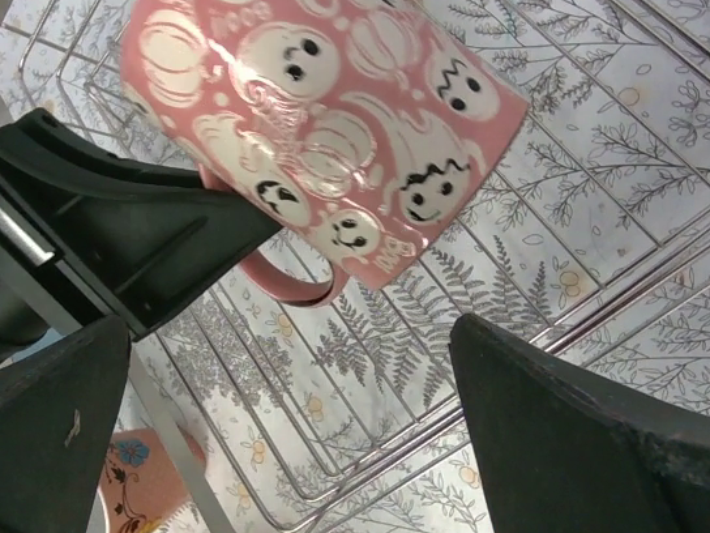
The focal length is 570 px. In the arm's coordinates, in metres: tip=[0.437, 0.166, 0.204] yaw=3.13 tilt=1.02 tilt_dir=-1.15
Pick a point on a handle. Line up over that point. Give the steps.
Handle: pixel (296, 291)
Where the gripper would land: (494, 293)
Gap right in the image: about -0.055 m
Gap up in the image: about 0.004 m
Image right, in the arm's axes = (cos(yaw), sin(yaw)) = (cos(3.13), sin(3.13)) = (-1.000, 0.012)
Image up, in the arm's axes = (-sin(yaw), cos(yaw)) = (-0.012, -1.000)
Move = gap right * image right + gap up * image up = -0.055 * (-1.000, 0.012) + 0.004 * (-0.012, -1.000) = (0.055, -0.005) m
Target = tip + move = (0.437, 0.166) + (0.055, -0.005) = (0.492, 0.161) m
Distance to move = sqrt(0.055^2 + (-0.005)^2) = 0.055 m
Lined up before the move (within 0.02 m)? 0.055 >= 0.02, so no
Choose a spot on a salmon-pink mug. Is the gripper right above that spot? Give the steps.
Salmon-pink mug: pixel (334, 111)
Where the gripper would land: (494, 293)
Gap right in the image: about 0.004 m
Gap up in the image: about 0.060 m
Image right, in the arm's axes = (cos(yaw), sin(yaw)) = (cos(3.13), sin(3.13)) = (-1.000, 0.012)
Image up, in the arm's axes = (-sin(yaw), cos(yaw)) = (-0.012, -1.000)
Move = gap right * image right + gap up * image up = 0.004 * (-1.000, 0.012) + 0.060 * (-0.012, -1.000) = (-0.005, -0.060) m
Target = tip + move = (0.437, 0.166) + (-0.005, -0.060) = (0.432, 0.106) m
Distance to move = sqrt((-0.005)^2 + (-0.060)^2) = 0.060 m
Lined up (within 0.02 m)? 0.060 >= 0.02, so no
